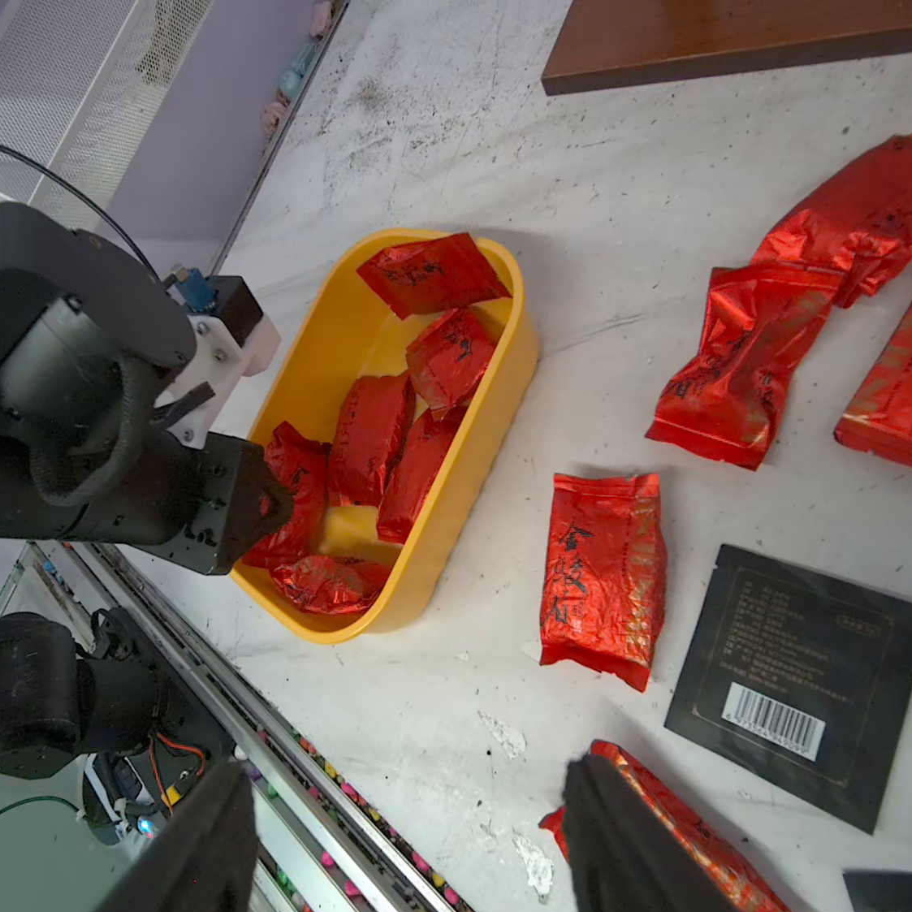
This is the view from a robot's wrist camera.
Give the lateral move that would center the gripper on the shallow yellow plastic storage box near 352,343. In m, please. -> Measured left/right from the fingertips, the shallow yellow plastic storage box near 352,343 sits 0.043 metres to the left.
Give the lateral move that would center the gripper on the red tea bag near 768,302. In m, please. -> Measured left/right from the fingertips, the red tea bag near 768,302 sits 0.174 metres to the right.
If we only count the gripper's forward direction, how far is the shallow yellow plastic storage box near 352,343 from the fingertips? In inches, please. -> Projected onto the approach axis, the distance from the fingertips to the shallow yellow plastic storage box near 352,343 comes to 13.9 inches.
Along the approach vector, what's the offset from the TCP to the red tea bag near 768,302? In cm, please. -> The gripper's remaining advance to be level with the red tea bag near 768,302 is 21.0 centimetres.
